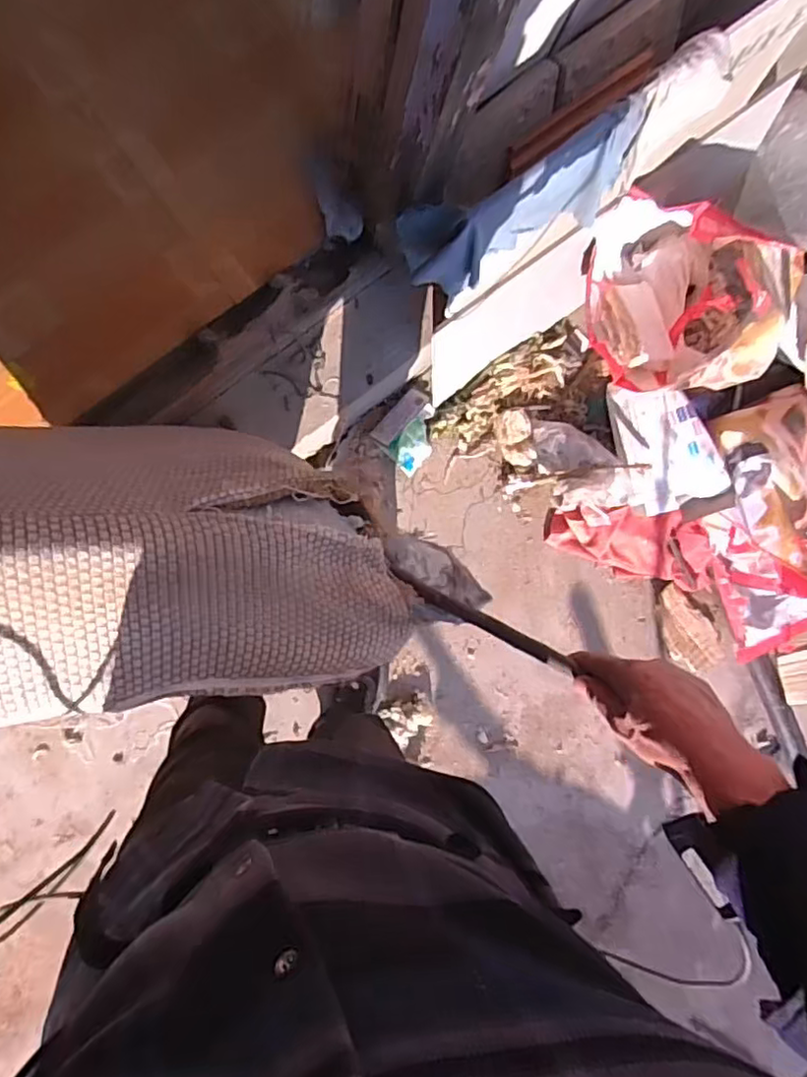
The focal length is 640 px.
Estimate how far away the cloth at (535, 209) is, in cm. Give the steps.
Endpoints: (398, 243), (645, 117)
True size ≈ 38.7 cm
Size in the image = √((645 − 398)² + (243 − 117)²) = 277 px
Depth = focal length × true size / size in the image = 640 × 38.7 / 277 = 89.4 cm
